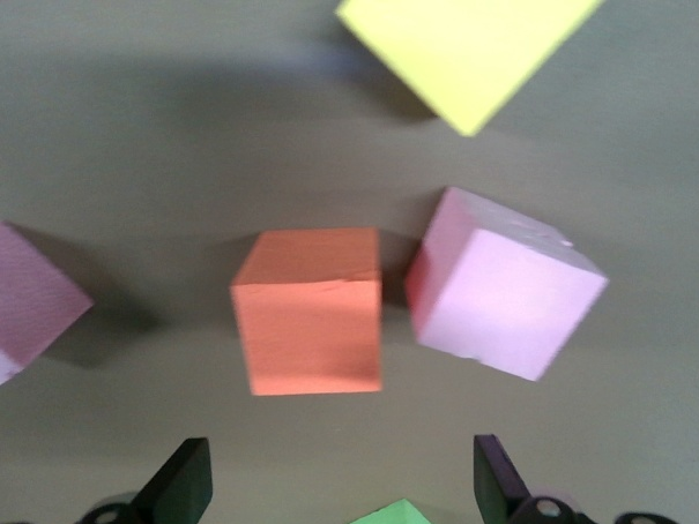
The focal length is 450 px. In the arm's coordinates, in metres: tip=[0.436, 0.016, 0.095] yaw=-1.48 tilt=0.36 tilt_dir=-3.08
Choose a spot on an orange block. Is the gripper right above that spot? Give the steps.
Orange block: at (306, 285)
Going straight down, the gripper lands at: (347, 369)
Error right in the picture ≈ -0.015 m
Error up in the picture ≈ 0.043 m
Picture right, in the arm's axes = (cos(yaw), sin(yaw)) = (cos(-1.48), sin(-1.48)) = (0.091, -0.996)
Picture up, in the arm's axes = (-sin(yaw), cos(yaw)) = (0.996, 0.091)
Move = error right * picture right + error up * picture up = -0.015 * (0.091, -0.996) + 0.043 * (0.996, 0.091) = (0.041, 0.019) m
Target = tip + move = (0.436, 0.016) + (0.041, 0.019) = (0.477, 0.035) m
Distance to move = sqrt(0.041^2 + 0.019^2) = 0.045 m
Lined up (within 0.02 m)? 0.045 >= 0.02, so no
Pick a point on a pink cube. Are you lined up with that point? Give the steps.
Pink cube: at (502, 289)
Going straight down, the gripper lands at: (347, 369)
Error right in the picture ≈ 0.064 m
Error up in the picture ≈ 0.041 m
Picture right, in the arm's axes = (cos(yaw), sin(yaw)) = (cos(-1.48), sin(-1.48)) = (0.091, -0.996)
Picture up, in the arm's axes = (-sin(yaw), cos(yaw)) = (0.996, 0.091)
Move = error right * picture right + error up * picture up = 0.064 * (0.091, -0.996) + 0.041 * (0.996, 0.091) = (0.047, -0.060) m
Target = tip + move = (0.436, 0.016) + (0.047, -0.060) = (0.483, -0.044) m
Distance to move = sqrt(0.047^2 + (-0.060)^2) = 0.076 m
Lined up (within 0.02 m)? 0.076 >= 0.02, so no
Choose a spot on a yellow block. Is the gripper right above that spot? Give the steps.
Yellow block: at (463, 54)
Going straight down, the gripper lands at: (347, 369)
Error right in the picture ≈ 0.041 m
Error up in the picture ≈ 0.127 m
Picture right, in the arm's axes = (cos(yaw), sin(yaw)) = (cos(-1.48), sin(-1.48)) = (0.091, -0.996)
Picture up, in the arm's axes = (-sin(yaw), cos(yaw)) = (0.996, 0.091)
Move = error right * picture right + error up * picture up = 0.041 * (0.091, -0.996) + 0.127 * (0.996, 0.091) = (0.130, -0.029) m
Target = tip + move = (0.436, 0.016) + (0.130, -0.029) = (0.566, -0.013) m
Distance to move = sqrt(0.130^2 + (-0.029)^2) = 0.133 m
Lined up (within 0.02 m)? 0.133 >= 0.02, so no
